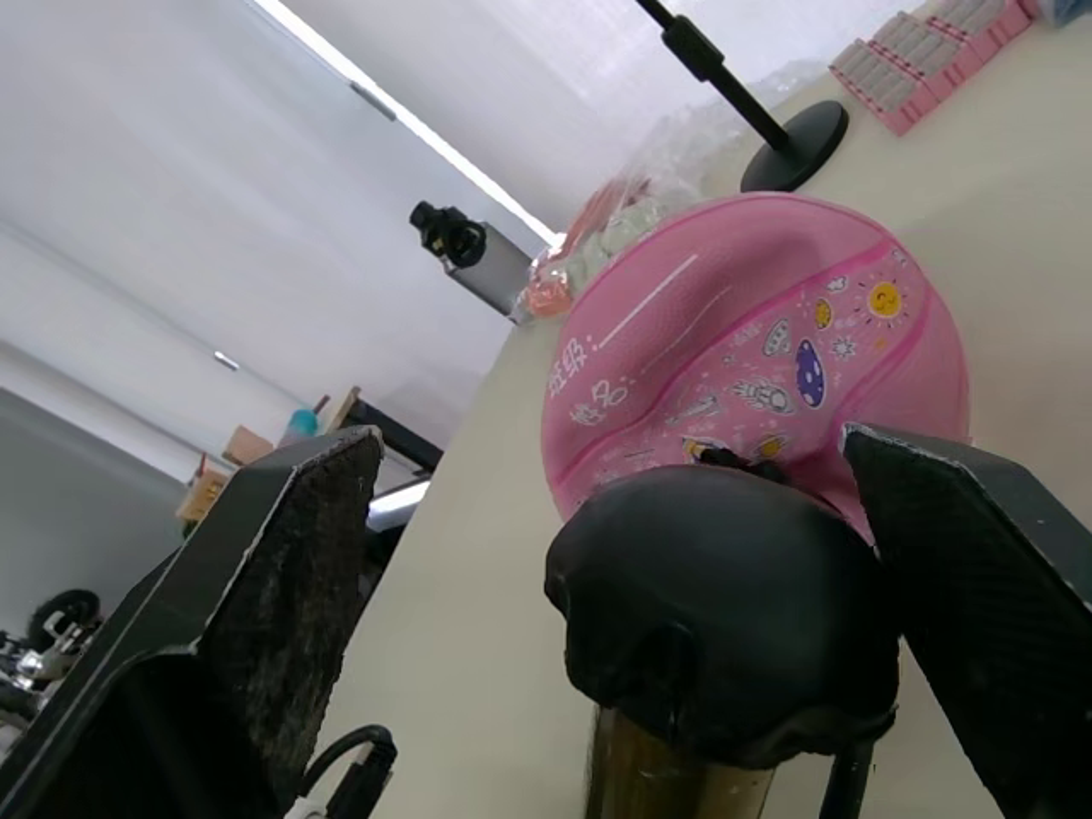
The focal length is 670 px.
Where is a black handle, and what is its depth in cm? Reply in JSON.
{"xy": [727, 608], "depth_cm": 6.7}
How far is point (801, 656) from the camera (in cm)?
6.4
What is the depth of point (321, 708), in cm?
7.6
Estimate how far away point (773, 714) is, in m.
0.062
